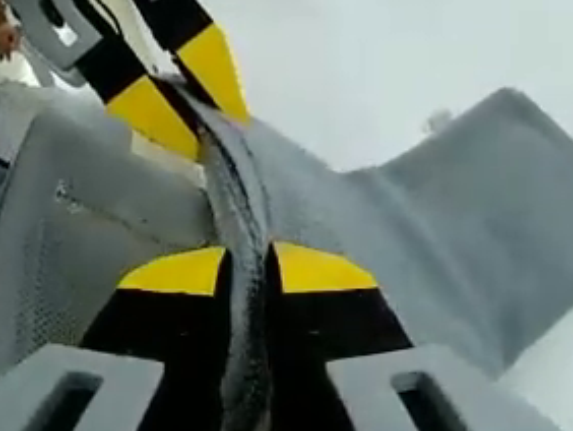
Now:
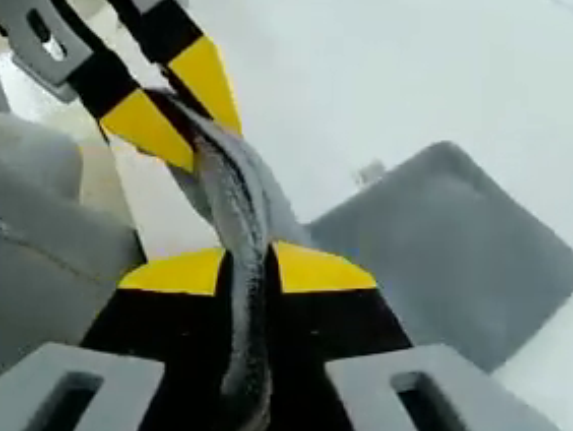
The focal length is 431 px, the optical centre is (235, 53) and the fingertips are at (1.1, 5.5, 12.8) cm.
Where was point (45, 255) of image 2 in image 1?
[113, 217]
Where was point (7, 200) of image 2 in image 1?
[73, 161]
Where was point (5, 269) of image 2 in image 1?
[75, 230]
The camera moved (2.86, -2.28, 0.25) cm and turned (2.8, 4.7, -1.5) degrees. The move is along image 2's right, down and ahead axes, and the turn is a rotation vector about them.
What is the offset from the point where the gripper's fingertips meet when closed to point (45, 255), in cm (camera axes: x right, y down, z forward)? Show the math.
Match in image 1: (113, 217)
Lens distortion: too large to triangulate
Estimated depth ≈ 27.6 cm
Right of the camera ≈ -14.3 cm
Down from the camera ≈ 15.2 cm
Offset = (right, down, depth) − fingertips = (-14.3, 15.2, 27.6) − (1.1, 5.5, 12.8) = (-15.4, 9.7, 14.8) cm
Would closing now pinch that exact spot? no
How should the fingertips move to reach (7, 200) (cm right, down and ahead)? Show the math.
Match in image 1: (73, 161)
Lens distortion: too large to triangulate
Estimated depth ≈ 27.5 cm
Right of the camera ≈ -17.0 cm
Down from the camera ≈ 10.9 cm
Offset = (right, down, depth) − fingertips = (-17.0, 10.9, 27.5) − (1.1, 5.5, 12.8) = (-18.1, 5.4, 14.7) cm
Would closing now pinch that exact spot? no
